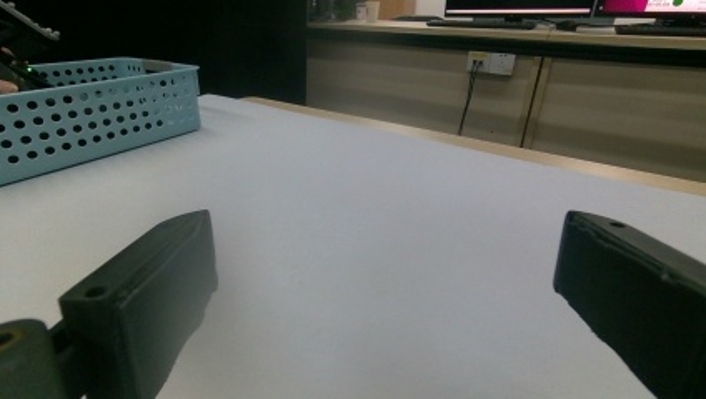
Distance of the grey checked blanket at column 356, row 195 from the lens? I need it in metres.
I can't answer that: there isn't a grey checked blanket in the photo.
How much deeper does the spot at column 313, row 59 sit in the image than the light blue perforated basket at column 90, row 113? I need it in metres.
Approx. 1.343 m
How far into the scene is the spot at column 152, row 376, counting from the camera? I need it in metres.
Approx. 0.063 m
